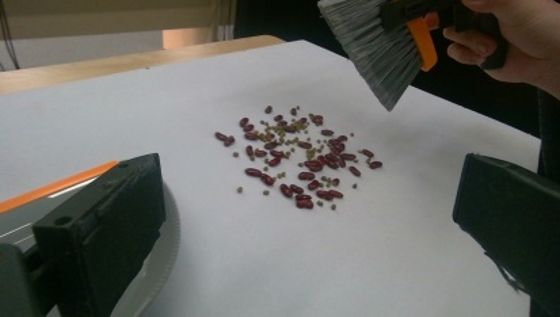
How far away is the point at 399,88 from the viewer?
1.040ft

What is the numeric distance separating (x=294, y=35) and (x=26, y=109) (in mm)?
1102

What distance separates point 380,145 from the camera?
1.236 feet

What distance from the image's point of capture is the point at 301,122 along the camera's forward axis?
14.94 inches

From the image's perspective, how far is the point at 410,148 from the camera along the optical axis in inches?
15.25

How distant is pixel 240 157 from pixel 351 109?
222 millimetres

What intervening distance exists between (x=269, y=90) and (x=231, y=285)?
0.31 m

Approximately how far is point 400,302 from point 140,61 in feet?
1.61

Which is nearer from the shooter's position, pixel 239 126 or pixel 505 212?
pixel 505 212

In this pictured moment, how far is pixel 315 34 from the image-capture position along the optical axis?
114.7 centimetres

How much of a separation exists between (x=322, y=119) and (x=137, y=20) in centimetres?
140.7

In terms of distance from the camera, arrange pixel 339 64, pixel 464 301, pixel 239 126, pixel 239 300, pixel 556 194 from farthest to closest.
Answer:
pixel 339 64 → pixel 239 126 → pixel 464 301 → pixel 239 300 → pixel 556 194

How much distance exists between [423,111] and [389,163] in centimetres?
20.1

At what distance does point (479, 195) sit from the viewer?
84mm

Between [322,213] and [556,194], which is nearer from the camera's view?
[556,194]

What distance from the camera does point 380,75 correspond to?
304 millimetres

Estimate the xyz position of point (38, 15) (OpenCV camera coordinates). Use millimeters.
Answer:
(-963, -571, 1160)

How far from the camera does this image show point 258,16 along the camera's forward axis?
140.8cm

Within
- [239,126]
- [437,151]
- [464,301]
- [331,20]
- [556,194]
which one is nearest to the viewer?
[556,194]

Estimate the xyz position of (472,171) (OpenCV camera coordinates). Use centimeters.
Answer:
(5.7, 0.4, 8.7)

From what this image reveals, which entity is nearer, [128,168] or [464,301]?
[128,168]

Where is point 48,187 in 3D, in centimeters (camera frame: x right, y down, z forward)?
(-17.7, 2.2, 22.2)

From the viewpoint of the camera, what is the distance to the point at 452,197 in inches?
12.54
